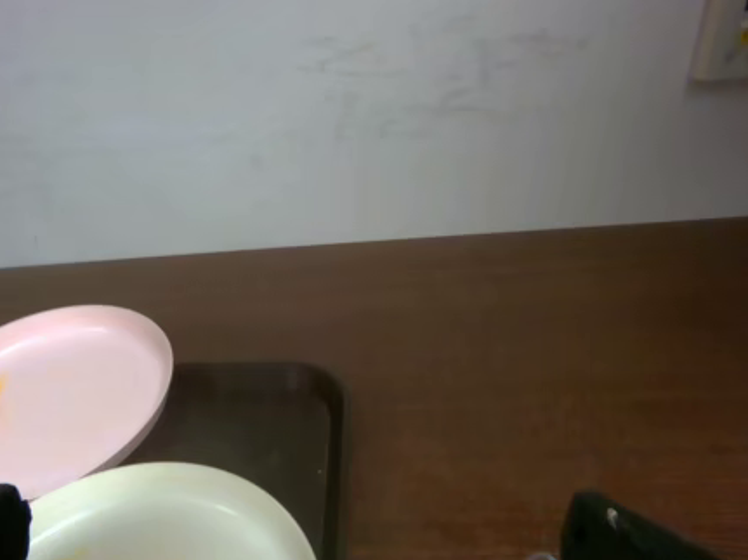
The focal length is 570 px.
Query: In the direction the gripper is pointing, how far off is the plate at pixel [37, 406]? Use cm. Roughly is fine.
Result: 26cm
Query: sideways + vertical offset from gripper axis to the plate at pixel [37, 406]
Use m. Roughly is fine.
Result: left 0.18m, then down 0.16m
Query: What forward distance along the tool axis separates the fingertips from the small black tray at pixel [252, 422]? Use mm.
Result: 235mm
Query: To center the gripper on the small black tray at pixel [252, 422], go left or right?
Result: left
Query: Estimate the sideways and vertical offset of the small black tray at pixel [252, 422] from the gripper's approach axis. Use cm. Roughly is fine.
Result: left 3cm, then down 15cm
